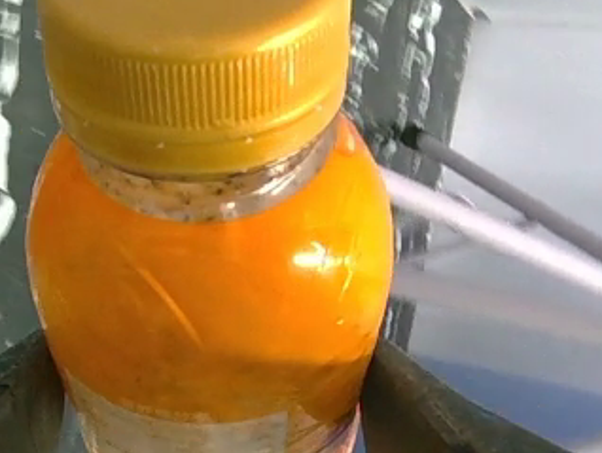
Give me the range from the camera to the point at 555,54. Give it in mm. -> 768 millimeters
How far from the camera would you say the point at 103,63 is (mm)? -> 81 millimeters
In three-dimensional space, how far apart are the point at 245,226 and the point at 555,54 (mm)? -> 737 millimeters
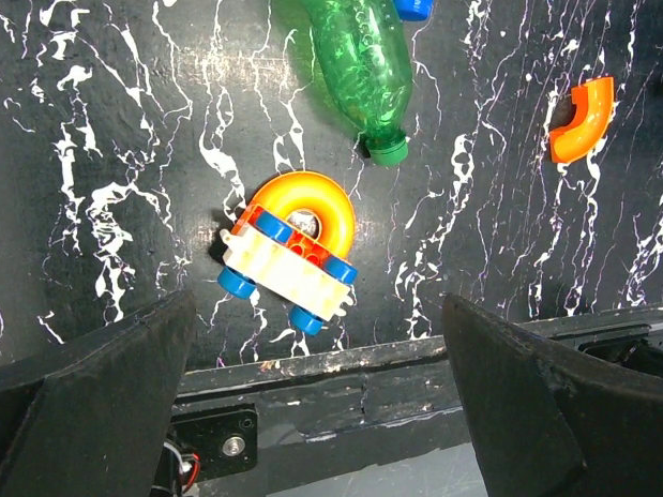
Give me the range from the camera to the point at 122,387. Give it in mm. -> 94 millimeters
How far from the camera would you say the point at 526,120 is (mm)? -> 399 millimeters
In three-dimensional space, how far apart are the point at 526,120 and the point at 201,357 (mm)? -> 366 millimeters
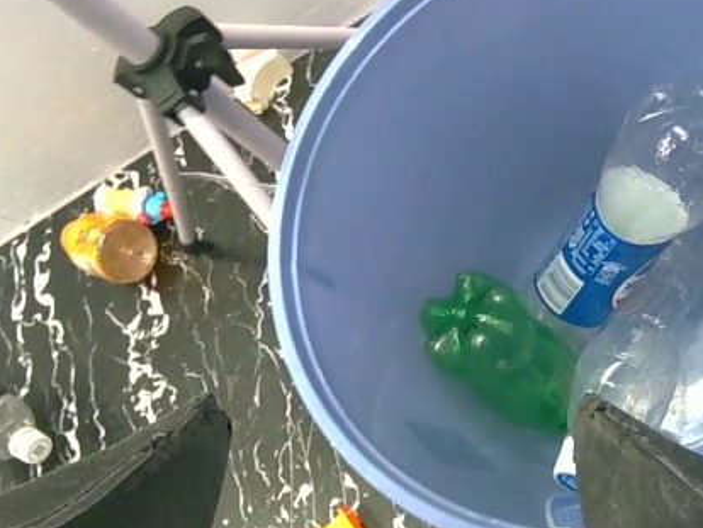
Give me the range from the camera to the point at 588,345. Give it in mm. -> 373 millimeters
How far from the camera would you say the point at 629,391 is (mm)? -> 338 millimeters
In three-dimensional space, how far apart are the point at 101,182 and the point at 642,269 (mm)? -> 624 millimeters
